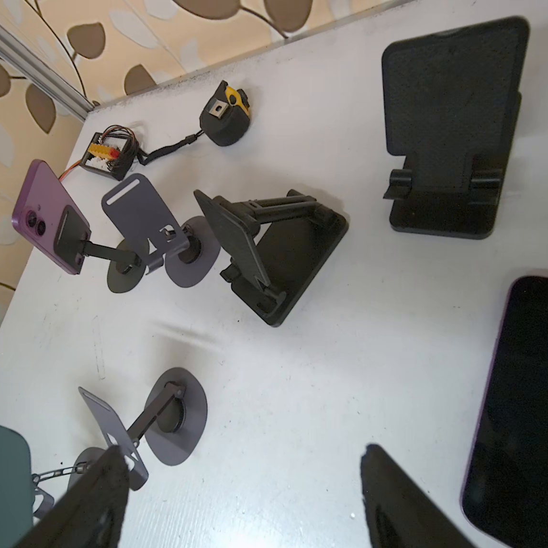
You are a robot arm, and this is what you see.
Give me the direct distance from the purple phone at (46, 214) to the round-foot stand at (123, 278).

135mm

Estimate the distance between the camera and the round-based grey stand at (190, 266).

384mm

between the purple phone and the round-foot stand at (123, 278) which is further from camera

the round-foot stand

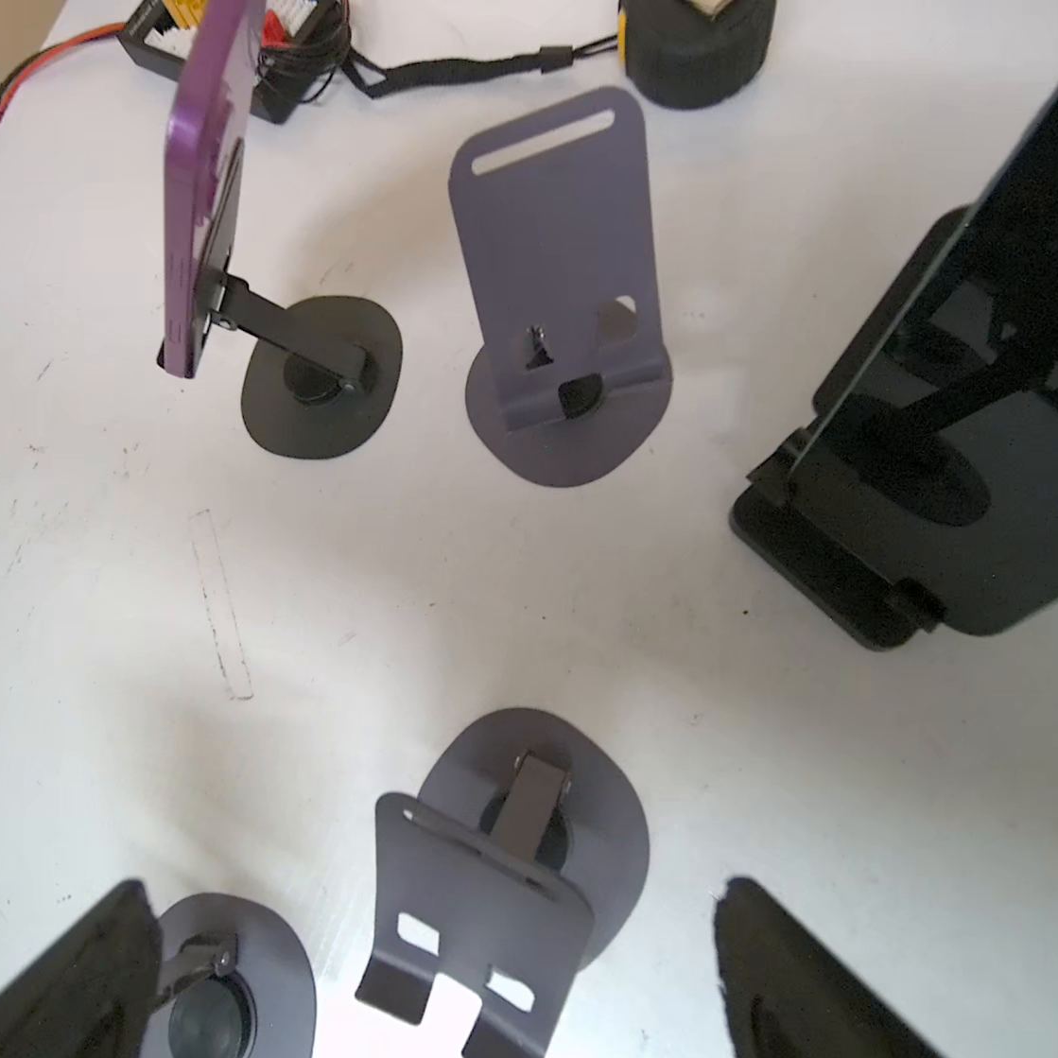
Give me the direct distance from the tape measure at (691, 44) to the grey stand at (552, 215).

150mm

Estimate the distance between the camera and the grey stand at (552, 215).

191mm

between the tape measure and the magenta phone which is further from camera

the tape measure

